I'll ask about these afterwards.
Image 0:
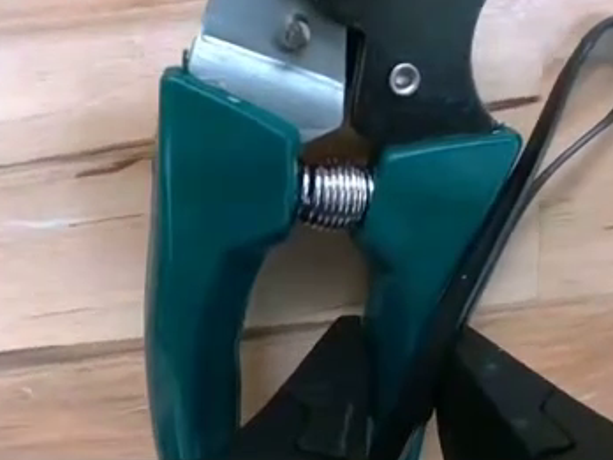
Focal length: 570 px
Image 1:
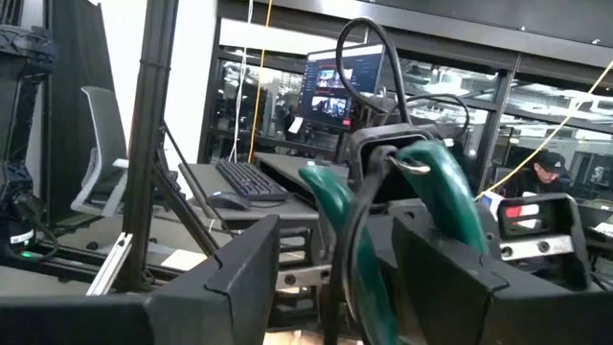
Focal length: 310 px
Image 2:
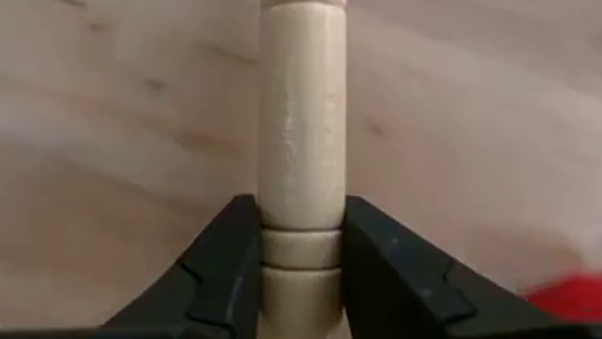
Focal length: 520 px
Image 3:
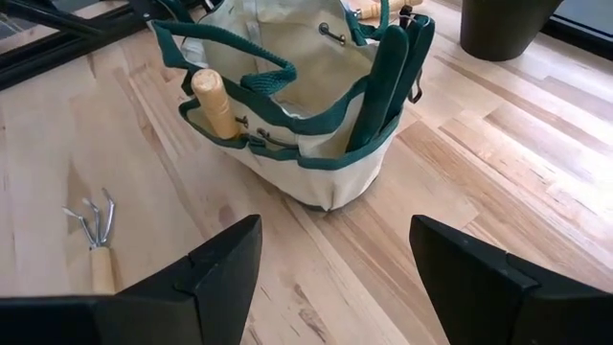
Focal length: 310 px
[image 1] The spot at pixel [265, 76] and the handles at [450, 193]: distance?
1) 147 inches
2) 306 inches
1
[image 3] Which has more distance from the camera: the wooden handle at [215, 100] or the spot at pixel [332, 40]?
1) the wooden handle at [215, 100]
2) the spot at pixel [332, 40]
2
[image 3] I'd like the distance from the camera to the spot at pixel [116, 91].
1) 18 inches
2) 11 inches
1
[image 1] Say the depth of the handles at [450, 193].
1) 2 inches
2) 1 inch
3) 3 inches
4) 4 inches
4
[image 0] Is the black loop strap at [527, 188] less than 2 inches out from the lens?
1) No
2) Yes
1
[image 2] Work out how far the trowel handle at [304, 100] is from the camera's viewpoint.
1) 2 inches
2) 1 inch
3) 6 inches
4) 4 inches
4
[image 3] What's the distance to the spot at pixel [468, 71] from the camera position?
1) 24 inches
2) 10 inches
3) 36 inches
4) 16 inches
4
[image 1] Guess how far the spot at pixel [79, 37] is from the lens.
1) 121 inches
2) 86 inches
2
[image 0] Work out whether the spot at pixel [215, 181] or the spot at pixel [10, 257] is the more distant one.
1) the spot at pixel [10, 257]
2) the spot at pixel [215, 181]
1
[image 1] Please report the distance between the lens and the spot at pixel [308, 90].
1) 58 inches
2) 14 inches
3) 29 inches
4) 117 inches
1
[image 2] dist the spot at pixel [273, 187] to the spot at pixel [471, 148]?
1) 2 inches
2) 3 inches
2
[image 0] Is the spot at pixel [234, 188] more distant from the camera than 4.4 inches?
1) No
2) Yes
1
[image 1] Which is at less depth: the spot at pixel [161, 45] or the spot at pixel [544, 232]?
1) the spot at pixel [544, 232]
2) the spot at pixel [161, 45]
1
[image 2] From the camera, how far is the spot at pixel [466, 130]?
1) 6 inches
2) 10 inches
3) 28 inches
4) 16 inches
1
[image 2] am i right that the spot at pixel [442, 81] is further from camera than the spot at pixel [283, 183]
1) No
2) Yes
2
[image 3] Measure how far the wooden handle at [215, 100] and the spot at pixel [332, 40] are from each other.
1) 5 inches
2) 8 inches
1
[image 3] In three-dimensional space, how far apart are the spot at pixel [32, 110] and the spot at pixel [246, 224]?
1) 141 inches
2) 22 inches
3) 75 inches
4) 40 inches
2
